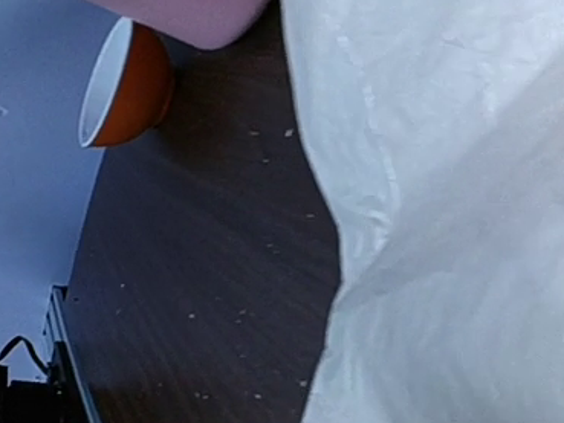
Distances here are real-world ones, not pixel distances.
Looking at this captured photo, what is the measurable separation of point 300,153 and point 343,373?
0.354 ft

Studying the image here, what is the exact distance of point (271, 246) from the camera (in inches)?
10.00

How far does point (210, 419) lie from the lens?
0.883ft

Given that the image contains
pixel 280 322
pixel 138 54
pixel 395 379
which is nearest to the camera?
pixel 395 379

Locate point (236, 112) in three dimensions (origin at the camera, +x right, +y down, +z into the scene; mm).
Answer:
(-28, -61, 315)

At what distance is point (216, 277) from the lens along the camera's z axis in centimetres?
29.3

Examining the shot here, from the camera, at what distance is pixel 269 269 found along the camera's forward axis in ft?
0.819

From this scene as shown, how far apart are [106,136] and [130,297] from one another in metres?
0.129

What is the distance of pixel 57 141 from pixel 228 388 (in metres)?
0.469

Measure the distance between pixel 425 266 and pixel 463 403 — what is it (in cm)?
4.9

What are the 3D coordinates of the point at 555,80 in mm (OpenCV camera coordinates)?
(82, -41, 138)

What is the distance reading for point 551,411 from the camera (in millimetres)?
119

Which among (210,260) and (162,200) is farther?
(162,200)

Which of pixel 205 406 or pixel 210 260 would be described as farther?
pixel 210 260

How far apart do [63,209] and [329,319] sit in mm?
534

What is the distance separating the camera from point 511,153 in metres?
0.149

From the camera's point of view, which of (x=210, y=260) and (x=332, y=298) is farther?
(x=210, y=260)

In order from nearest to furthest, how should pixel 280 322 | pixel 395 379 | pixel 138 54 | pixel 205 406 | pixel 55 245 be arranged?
pixel 395 379, pixel 280 322, pixel 205 406, pixel 138 54, pixel 55 245

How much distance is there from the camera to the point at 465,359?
147mm

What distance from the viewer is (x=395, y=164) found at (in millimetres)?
186

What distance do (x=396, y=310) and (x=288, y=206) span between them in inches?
3.49

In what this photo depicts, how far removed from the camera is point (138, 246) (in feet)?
1.351

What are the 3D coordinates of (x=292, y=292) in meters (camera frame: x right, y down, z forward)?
(0.005, 0.036, 0.232)
